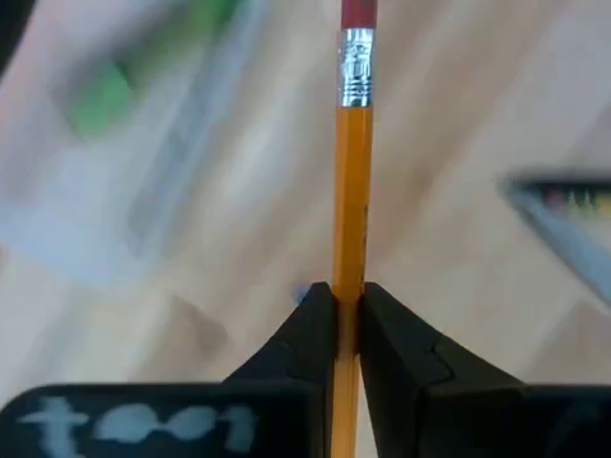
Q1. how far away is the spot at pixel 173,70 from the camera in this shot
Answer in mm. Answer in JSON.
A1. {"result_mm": 205}

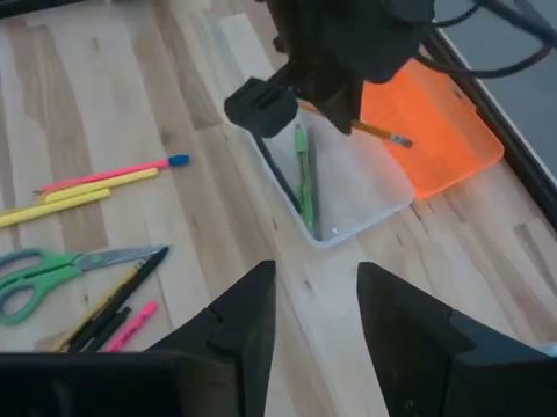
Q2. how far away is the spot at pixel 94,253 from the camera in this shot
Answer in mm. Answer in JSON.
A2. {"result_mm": 412}

